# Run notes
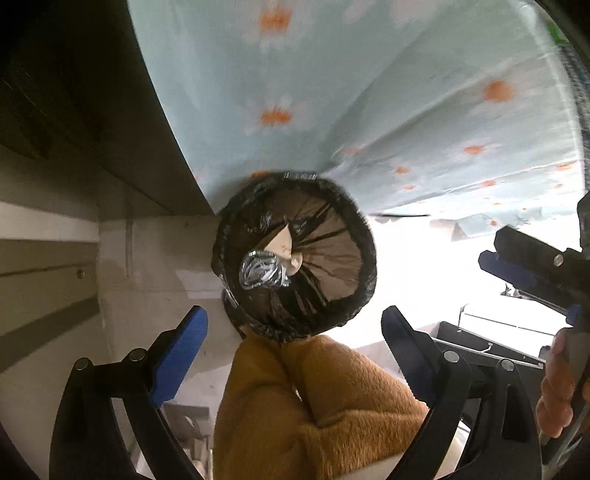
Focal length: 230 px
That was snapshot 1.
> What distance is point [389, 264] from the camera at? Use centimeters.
102.5
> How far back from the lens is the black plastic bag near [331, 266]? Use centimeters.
42.1
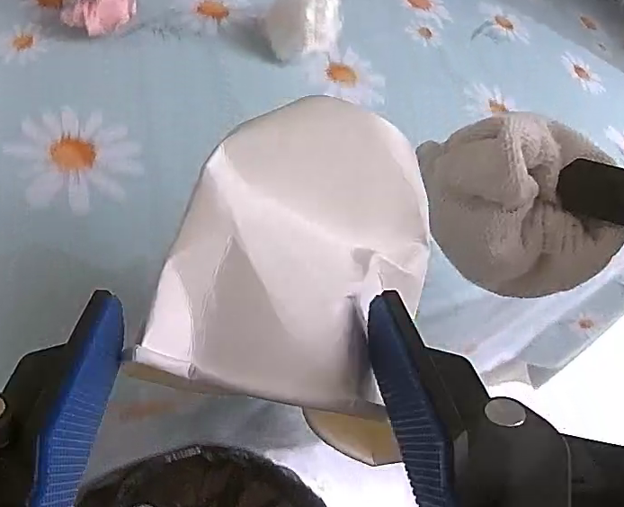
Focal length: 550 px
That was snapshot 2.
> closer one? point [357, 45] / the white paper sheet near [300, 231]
white paper sheet near [300, 231]
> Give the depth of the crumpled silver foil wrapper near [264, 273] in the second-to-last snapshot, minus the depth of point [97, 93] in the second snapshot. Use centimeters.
6.8
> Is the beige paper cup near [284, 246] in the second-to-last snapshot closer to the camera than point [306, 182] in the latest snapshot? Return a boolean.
false
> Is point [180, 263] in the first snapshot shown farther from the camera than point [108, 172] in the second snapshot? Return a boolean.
true
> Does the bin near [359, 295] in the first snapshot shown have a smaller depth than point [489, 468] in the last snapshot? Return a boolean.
false
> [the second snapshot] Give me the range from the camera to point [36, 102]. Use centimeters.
25.8
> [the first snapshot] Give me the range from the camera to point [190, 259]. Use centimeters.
77.2
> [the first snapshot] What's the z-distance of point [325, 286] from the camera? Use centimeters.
41.5
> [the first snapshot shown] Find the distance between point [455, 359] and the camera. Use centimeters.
6.1
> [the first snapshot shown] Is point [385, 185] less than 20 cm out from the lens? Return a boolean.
false
